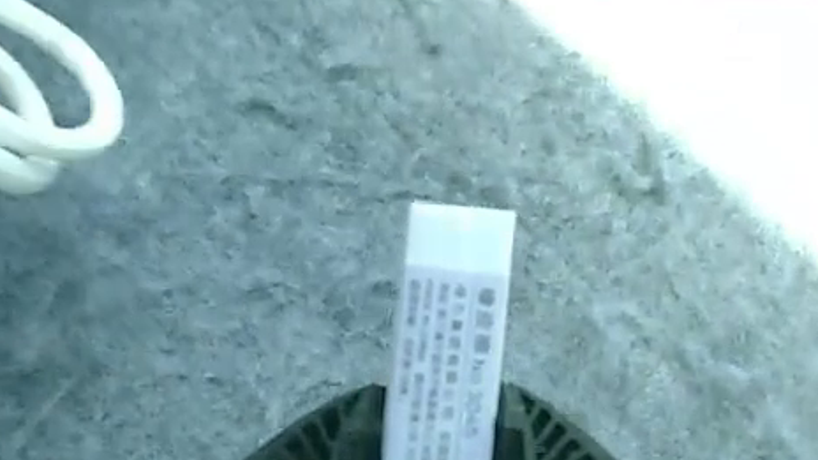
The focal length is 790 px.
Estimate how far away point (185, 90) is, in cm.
19.3
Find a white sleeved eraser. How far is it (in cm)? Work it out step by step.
Pixel: (455, 348)
Edge pixels: (384, 419), (495, 431)
Size in pixels = sqrt((495 - 384)^2 + (431 - 419)^2) = 112 px
Physical size: about 1.7 cm
Distance from the camera = focal length * physical size / size in pixels = 790 * 1.7 / 112 = 12.0 cm
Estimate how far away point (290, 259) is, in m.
0.190
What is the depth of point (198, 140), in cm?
19.1
